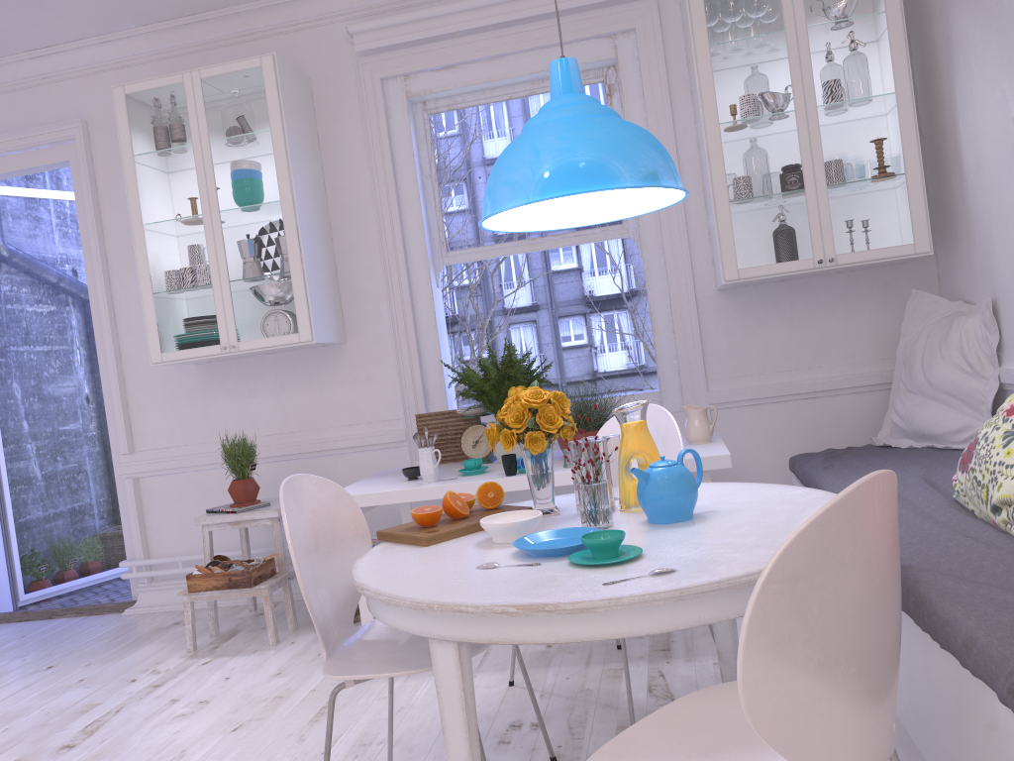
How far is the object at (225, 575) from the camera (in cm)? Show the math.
Endpoints: (185, 577), (276, 570)
True size ≈ 39.1 cm
Apparent size = √((276 - 185)² + (577 - 570)²) = 91 px
Focal length ≈ 880 px
Distance = focal length × true size / apparent size = 880 × 39.1 / 91 = 378.1 cm
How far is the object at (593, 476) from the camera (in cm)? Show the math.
Endpoints: (590, 436), (590, 526)
True size ≈ 20.8 cm
Apparent size = 526 - 436 = 90 px
Distance = focal length × true size / apparent size = 880 × 20.8 / 90 = 203.4 cm
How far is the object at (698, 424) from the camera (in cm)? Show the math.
Endpoints: (695, 405), (695, 444)
True size ≈ 15.4 cm
Apparent size = 444 - 405 = 39 px
Distance = focal length × true size / apparent size = 880 × 15.4 / 39 = 347.5 cm
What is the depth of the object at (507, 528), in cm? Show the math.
Endpoints: (480, 525), (542, 515)
True size ≈ 14.6 cm
Apparent size = √((542 - 480)² + (525 - 515)²) = 63 px
Distance = focal length × true size / apparent size = 880 × 14.6 / 63 = 203.9 cm
